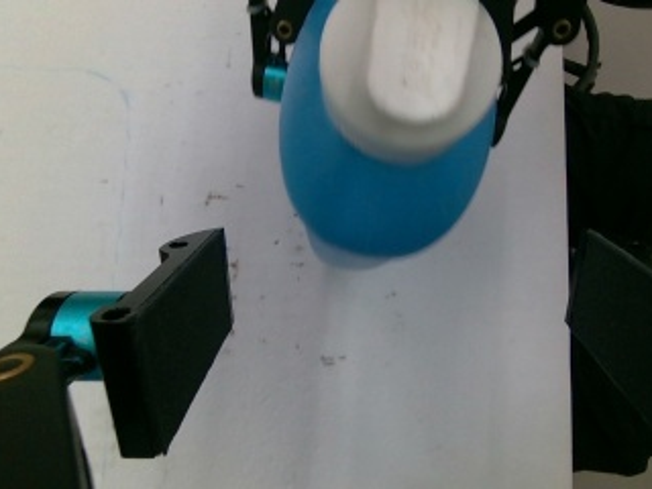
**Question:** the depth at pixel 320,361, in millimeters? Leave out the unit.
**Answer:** 286

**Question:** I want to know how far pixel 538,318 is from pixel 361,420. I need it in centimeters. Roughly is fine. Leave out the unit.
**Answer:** 13

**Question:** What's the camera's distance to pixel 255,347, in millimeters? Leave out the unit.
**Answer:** 288

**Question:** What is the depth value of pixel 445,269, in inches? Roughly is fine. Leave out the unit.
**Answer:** 11

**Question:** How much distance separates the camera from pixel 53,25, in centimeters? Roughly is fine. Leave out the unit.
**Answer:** 31

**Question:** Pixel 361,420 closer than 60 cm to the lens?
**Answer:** yes

